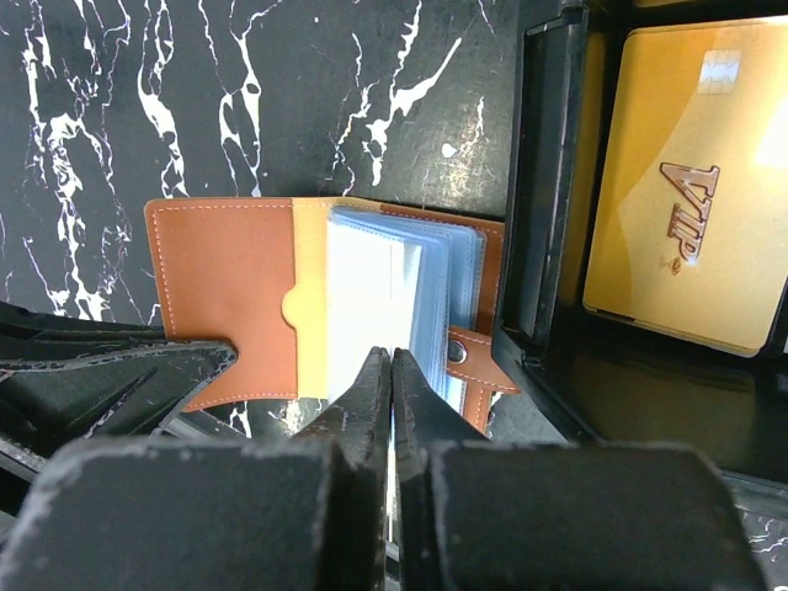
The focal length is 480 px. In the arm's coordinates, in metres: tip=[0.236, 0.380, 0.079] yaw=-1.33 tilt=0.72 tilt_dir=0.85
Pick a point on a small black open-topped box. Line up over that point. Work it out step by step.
Small black open-topped box: pixel (611, 381)
Where the gripper would land: (439, 326)
Error right in the picture ≈ 0.062 m
Error up in the picture ≈ -0.003 m
Picture right, in the arm's axes = (cos(yaw), sin(yaw)) = (cos(-1.33), sin(-1.33)) = (0.238, -0.971)
Picture up, in the arm's axes = (-sin(yaw), cos(yaw)) = (0.971, 0.238)
Move = error right × picture right + error up × picture up = 0.062 × (0.238, -0.971) + (-0.003) × (0.971, 0.238) = (0.012, -0.061) m
Goal = tip + move = (0.236, 0.380) + (0.012, -0.061) = (0.248, 0.319) m
Distance to move = √(0.012² + (-0.061)²) = 0.062 m
Lined up before the move (within 0.02 m)? 0.062 ≥ 0.02, so no
